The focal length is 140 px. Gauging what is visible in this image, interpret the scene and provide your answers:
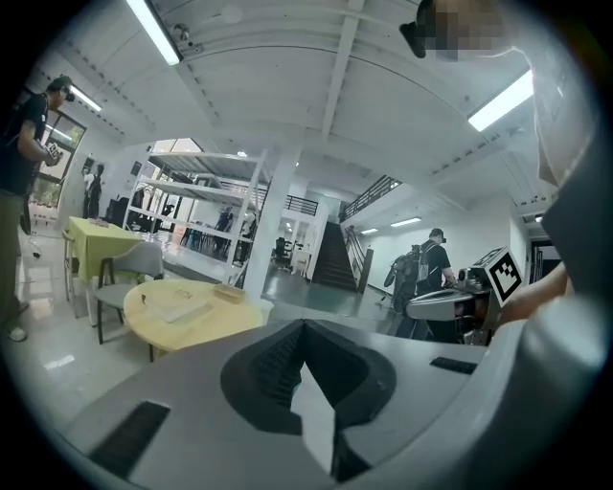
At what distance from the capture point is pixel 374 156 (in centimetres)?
200.4

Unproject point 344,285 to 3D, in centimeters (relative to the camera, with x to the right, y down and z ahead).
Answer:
(110.5, 123.9, 411.6)

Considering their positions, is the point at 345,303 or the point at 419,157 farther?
the point at 345,303

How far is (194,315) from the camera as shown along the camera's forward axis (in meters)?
0.434

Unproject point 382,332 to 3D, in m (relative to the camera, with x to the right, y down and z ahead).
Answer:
(1.217, 1.431, 1.957)

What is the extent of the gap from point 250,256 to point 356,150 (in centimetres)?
223.8

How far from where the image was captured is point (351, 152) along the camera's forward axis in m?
1.999

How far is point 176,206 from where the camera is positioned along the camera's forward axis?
5171mm

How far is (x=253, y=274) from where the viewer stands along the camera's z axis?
5.728ft

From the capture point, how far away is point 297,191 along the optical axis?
7601mm

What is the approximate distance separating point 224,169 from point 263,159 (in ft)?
2.623

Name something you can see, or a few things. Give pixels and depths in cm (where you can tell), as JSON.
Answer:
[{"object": "table", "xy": [182, 322], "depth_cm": 36.6}, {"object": "container", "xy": [229, 292]}]

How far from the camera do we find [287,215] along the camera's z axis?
7.313 meters

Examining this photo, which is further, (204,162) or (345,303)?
(345,303)

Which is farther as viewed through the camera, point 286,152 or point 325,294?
point 325,294

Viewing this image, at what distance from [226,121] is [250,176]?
4.322 feet

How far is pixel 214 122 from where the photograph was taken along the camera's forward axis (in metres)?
1.764

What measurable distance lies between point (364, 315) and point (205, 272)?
7.497ft
